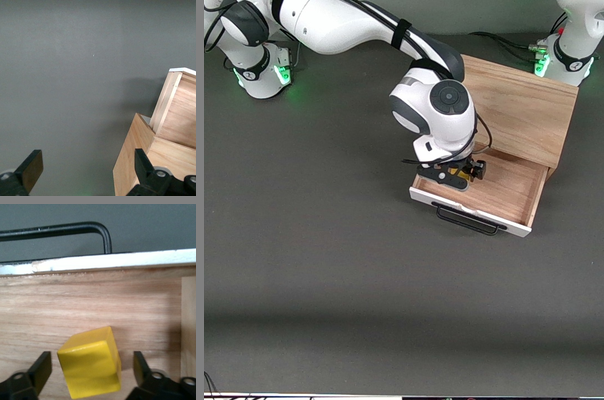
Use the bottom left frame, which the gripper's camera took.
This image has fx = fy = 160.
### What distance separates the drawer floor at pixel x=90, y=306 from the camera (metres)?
0.189 meters

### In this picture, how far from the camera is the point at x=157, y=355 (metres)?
0.190 meters

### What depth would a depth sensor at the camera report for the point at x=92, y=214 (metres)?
0.257 meters

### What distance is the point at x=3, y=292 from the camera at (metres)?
0.195 meters

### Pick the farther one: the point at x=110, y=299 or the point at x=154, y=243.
the point at x=154, y=243

